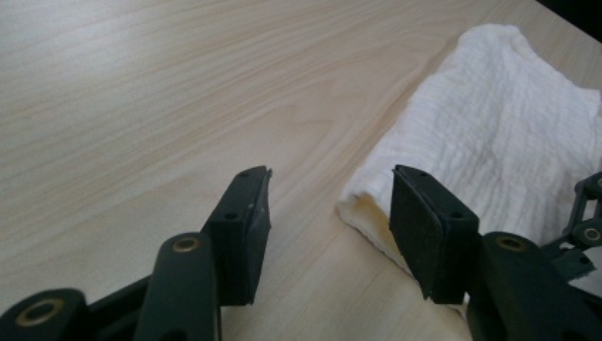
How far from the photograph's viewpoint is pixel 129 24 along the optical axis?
0.182 meters

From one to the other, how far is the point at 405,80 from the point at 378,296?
0.161m

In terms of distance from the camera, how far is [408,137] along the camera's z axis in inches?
7.16

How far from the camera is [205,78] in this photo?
0.176m

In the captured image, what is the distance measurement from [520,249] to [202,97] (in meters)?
0.156

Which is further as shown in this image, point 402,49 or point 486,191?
point 402,49

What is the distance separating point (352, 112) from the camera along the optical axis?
19.6 centimetres

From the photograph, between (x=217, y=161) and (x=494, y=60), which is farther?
(x=494, y=60)

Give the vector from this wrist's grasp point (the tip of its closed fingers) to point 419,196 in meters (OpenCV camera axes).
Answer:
(0.022, -0.001, -0.032)

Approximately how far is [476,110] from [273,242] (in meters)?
0.177

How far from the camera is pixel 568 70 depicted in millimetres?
329

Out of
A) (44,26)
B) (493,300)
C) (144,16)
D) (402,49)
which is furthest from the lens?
(402,49)

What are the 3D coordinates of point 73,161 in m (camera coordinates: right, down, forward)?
(-0.098, -0.004, 0.131)

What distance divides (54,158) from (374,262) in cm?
14.9

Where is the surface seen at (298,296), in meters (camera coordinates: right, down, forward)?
(-0.001, 0.053, 0.129)

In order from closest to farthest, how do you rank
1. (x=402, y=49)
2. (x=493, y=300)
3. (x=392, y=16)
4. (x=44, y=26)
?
(x=493, y=300) < (x=44, y=26) < (x=402, y=49) < (x=392, y=16)

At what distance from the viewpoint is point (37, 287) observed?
10.6 centimetres

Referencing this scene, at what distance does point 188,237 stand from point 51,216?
8.5 centimetres

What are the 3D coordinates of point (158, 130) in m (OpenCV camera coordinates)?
(-0.070, -0.020, 0.151)

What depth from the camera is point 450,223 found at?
0.069 meters

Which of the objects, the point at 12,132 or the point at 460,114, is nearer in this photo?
the point at 12,132

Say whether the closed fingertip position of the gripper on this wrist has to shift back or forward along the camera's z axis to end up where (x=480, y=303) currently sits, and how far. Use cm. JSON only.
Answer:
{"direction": "back", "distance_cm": 4.8}

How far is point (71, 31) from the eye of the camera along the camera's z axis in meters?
0.167

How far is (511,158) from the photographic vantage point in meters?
0.212

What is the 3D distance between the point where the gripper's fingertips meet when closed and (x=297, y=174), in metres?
0.048

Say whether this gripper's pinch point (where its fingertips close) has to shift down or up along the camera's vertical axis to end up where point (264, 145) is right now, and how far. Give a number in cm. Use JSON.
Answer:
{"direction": "up", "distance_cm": 2.1}

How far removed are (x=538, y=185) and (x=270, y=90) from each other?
189 millimetres
